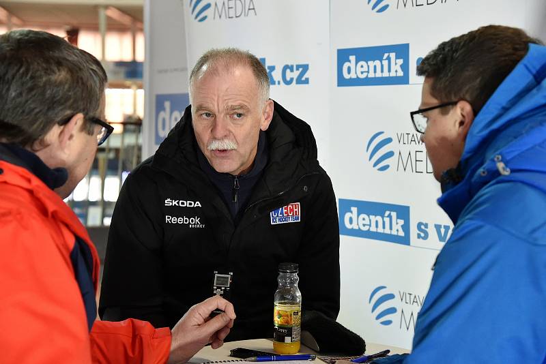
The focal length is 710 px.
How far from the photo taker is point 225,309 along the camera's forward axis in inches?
71.0

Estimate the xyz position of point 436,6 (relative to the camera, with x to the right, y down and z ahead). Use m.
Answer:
(0.71, -0.76, 3.07)

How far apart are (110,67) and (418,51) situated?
22.9 ft

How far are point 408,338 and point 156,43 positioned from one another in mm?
2418

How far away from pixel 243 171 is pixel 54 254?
1294 mm

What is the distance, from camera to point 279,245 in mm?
2381

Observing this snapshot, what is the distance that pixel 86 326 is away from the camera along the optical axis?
119 centimetres

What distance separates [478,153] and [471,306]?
32 centimetres

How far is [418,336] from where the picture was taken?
47.9 inches

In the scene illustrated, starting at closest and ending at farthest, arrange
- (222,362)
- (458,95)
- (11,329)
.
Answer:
(11,329)
(458,95)
(222,362)

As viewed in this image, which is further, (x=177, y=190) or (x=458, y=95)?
(x=177, y=190)

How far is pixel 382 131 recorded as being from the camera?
335 cm

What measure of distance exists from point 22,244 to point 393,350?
1.13 metres

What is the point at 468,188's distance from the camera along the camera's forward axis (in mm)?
1365

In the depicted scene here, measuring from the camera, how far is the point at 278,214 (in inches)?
93.0

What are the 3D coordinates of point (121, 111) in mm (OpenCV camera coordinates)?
(-2119, -986, 9891)

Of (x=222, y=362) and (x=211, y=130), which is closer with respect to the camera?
(x=222, y=362)

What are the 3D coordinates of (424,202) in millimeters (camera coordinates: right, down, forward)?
(681, 90, 3178)

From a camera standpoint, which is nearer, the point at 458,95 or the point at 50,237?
the point at 50,237

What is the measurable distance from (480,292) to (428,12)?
2.19 meters

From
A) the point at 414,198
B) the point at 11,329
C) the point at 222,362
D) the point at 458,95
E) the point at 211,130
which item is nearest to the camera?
the point at 11,329

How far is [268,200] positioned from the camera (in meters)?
2.32

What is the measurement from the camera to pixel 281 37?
3604 mm
